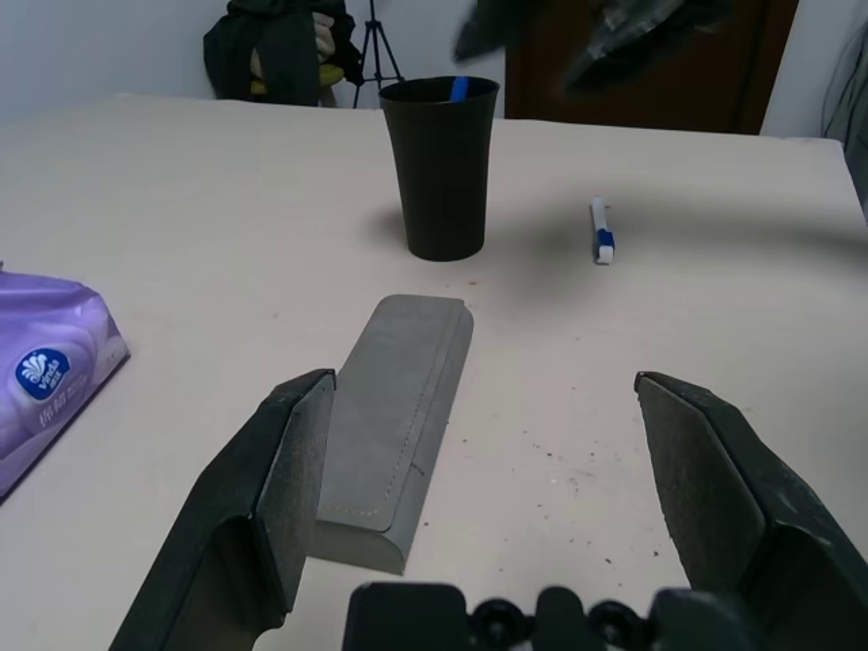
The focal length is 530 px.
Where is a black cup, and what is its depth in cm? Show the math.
Location: (438, 167)
Endpoints: (439, 76), (439, 261)
Size in pixels = 261 − 76 = 185 px
Real size ≈ 13.2 cm
Distance = focal length × real size / size in pixels = 530 × 13.2 / 185 = 37.8 cm
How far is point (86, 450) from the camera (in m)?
0.26
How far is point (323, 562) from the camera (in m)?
0.20
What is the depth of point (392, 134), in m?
0.35
